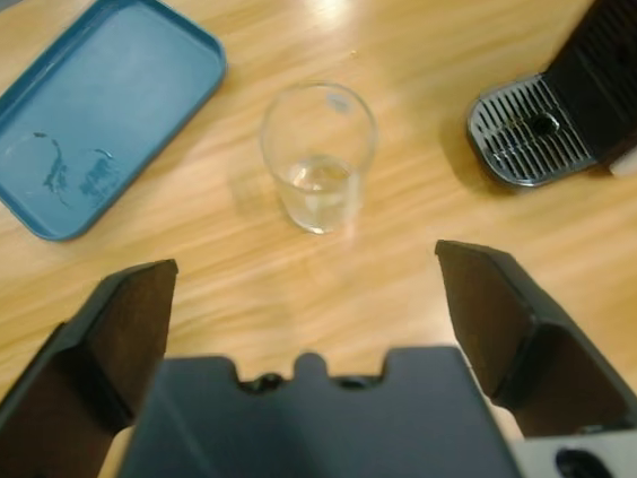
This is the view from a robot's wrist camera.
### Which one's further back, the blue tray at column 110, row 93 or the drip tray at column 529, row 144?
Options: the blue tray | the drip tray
the blue tray

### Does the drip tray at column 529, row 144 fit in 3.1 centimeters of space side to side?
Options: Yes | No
No

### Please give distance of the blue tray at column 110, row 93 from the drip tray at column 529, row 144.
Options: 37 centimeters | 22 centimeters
37 centimeters

